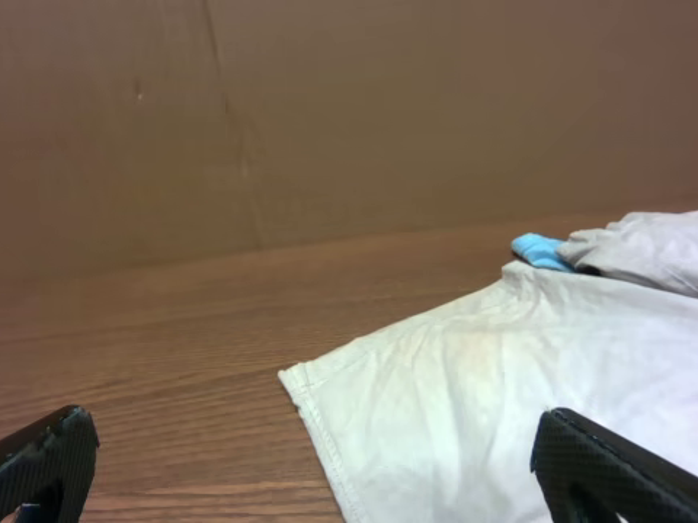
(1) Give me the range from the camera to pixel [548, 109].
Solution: 57.4 centimetres
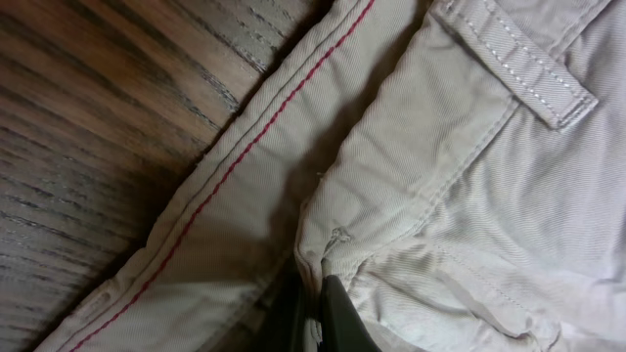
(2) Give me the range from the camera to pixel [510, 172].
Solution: 13.6 centimetres
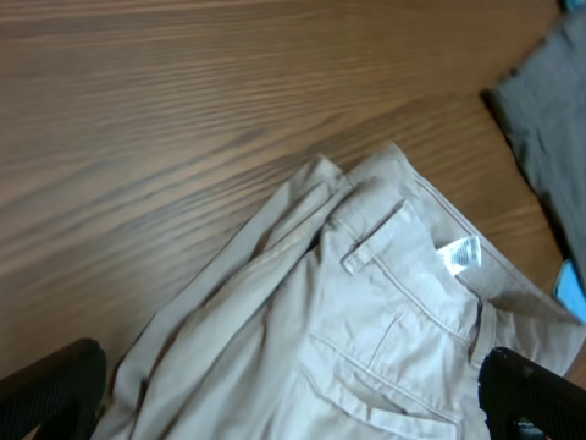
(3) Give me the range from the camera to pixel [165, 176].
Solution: 25.3 centimetres
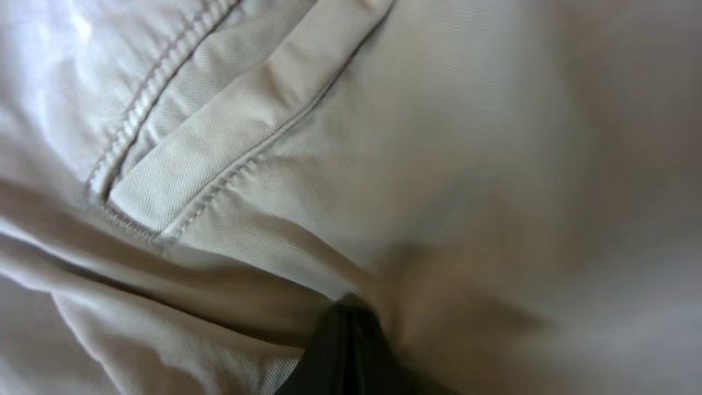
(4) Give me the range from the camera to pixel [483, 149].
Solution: 9.5 centimetres
